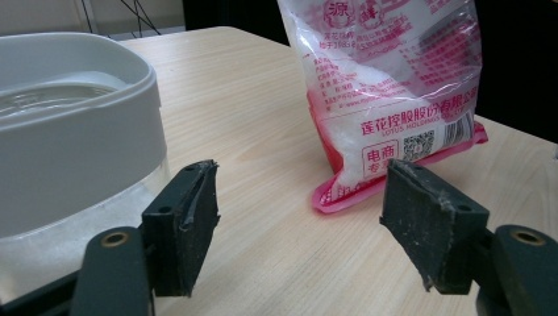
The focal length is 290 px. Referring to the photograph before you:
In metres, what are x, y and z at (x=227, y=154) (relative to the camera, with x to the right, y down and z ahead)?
(-0.044, -0.003, 0.241)

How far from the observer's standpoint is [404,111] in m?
0.194

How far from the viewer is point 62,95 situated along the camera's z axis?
122 millimetres

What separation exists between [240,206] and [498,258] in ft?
0.508

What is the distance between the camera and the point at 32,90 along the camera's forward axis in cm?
12.1

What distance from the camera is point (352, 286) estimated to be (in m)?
0.159

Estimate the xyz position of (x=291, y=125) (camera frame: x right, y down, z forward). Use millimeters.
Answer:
(13, -33, 291)

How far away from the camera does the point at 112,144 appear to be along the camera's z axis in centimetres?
9.1

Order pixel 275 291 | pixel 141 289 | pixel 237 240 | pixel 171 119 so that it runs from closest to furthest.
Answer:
pixel 141 289
pixel 275 291
pixel 237 240
pixel 171 119

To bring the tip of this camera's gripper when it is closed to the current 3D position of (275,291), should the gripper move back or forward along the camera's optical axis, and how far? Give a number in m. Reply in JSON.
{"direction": "forward", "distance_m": 0.038}

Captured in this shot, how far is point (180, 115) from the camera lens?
28.3cm

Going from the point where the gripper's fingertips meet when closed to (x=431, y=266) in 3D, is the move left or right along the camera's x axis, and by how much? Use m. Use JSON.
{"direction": "right", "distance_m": 0.032}

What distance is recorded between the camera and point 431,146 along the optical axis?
0.665 ft

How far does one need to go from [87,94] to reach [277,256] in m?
0.127

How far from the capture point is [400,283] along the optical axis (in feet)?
0.537

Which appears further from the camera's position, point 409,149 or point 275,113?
point 275,113

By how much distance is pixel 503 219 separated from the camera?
0.715 ft

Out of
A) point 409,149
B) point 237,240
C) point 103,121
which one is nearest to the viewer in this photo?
point 103,121

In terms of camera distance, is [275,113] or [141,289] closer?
[141,289]

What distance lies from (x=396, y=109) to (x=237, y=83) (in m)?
0.220

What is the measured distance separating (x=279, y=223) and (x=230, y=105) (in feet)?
0.543

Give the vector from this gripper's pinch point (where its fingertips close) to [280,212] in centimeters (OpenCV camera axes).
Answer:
(-0.8, 3.0, 8.2)

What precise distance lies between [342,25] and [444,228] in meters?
0.165

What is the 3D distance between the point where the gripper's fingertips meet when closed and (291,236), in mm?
79

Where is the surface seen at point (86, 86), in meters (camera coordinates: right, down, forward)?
(-0.085, -0.032, 0.125)

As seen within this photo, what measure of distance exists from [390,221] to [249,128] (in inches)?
7.76

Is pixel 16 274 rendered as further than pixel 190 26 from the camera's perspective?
No
